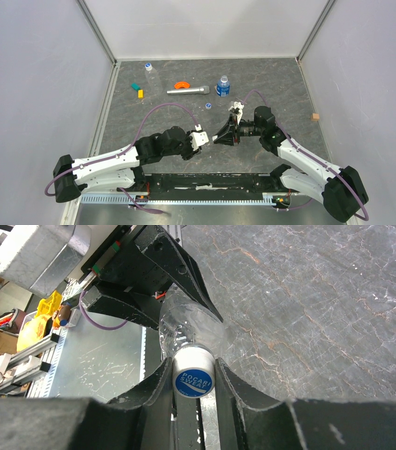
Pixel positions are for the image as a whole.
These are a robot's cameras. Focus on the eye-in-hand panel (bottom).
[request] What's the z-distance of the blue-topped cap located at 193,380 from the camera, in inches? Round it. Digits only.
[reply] 5
